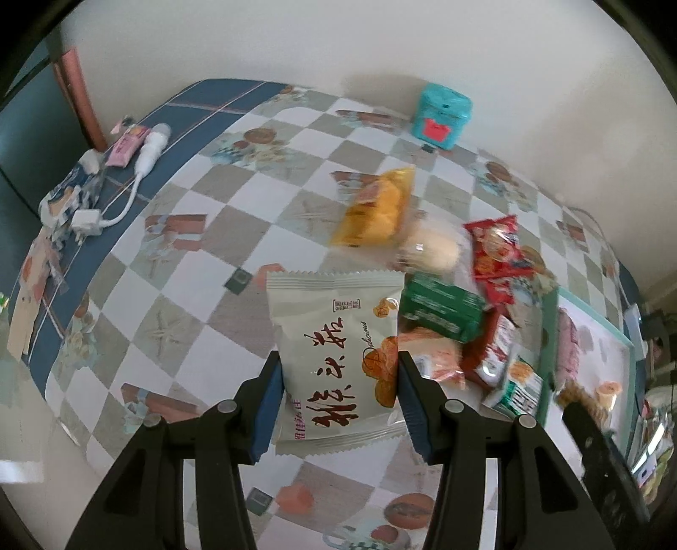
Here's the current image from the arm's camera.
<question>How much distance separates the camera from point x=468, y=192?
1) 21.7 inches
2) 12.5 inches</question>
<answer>2)</answer>
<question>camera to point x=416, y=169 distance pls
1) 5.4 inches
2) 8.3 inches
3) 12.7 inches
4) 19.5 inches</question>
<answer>3)</answer>
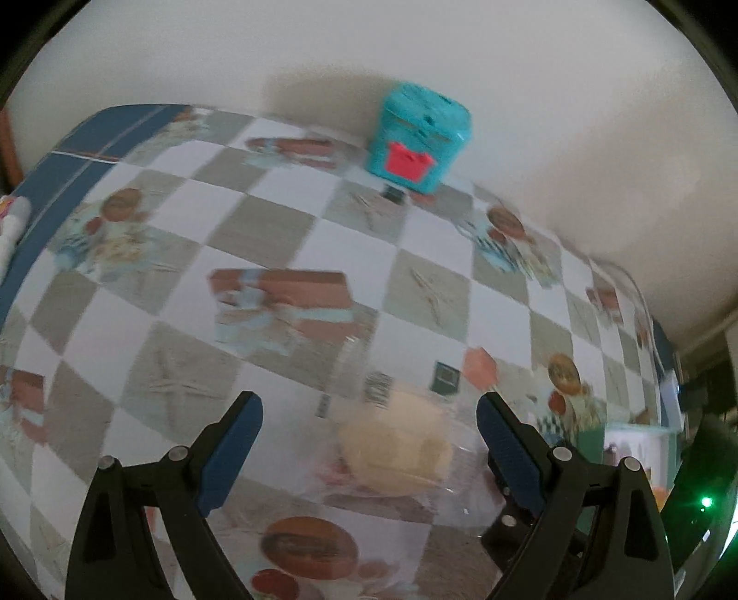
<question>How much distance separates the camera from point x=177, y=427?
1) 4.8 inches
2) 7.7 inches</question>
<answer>1)</answer>
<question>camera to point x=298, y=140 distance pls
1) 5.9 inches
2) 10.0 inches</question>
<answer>2)</answer>
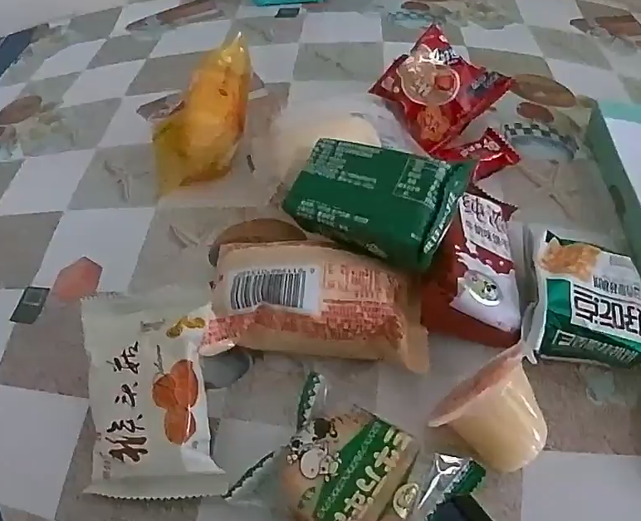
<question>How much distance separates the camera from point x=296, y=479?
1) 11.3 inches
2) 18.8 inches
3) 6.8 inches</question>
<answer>3)</answer>
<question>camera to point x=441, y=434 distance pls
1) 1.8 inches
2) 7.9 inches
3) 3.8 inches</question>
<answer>2)</answer>
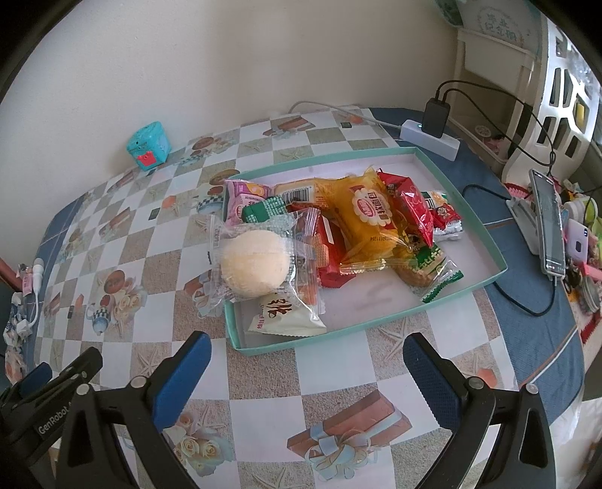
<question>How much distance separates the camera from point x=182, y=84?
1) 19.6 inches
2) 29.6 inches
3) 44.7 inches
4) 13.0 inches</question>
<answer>4)</answer>
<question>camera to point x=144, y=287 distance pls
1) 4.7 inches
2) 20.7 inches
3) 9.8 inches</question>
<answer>3)</answer>
